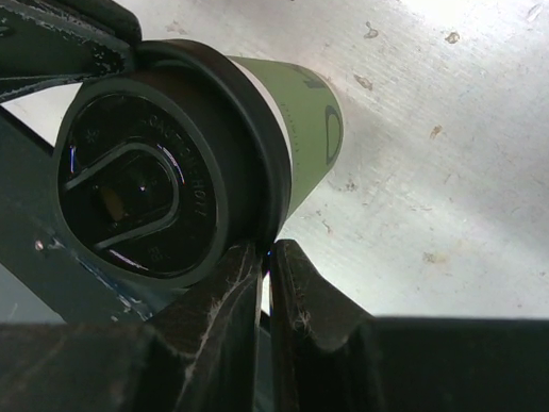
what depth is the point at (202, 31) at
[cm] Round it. 26cm.
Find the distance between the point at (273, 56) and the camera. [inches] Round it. 10in.
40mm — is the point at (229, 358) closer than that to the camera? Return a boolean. False
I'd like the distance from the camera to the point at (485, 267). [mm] 231mm.
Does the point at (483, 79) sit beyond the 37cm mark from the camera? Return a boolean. False
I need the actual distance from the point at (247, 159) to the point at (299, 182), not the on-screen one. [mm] 35mm.
